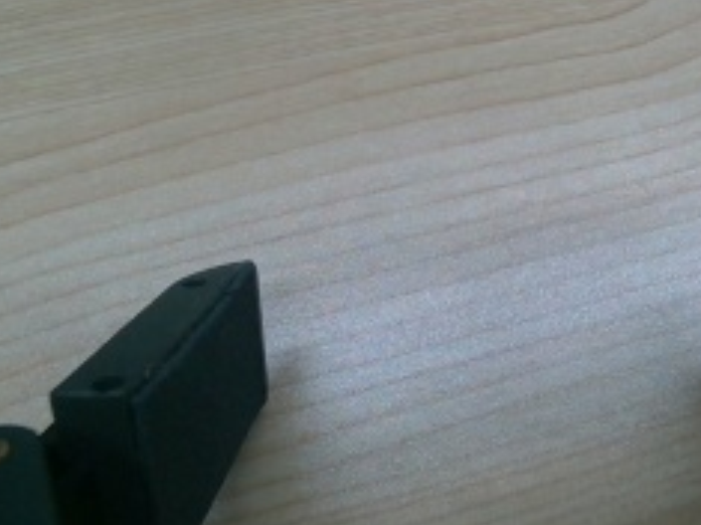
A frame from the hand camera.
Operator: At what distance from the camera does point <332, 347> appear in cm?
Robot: Around 10.7 cm.
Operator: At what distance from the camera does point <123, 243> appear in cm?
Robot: Around 12.1 cm.
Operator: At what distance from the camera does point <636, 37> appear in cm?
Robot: Around 13.4 cm.
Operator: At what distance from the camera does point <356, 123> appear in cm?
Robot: Around 12.9 cm.
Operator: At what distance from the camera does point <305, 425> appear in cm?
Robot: Around 10.1 cm.
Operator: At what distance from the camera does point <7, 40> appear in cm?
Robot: Around 15.0 cm.
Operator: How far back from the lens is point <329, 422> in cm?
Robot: 10.1 cm or so.
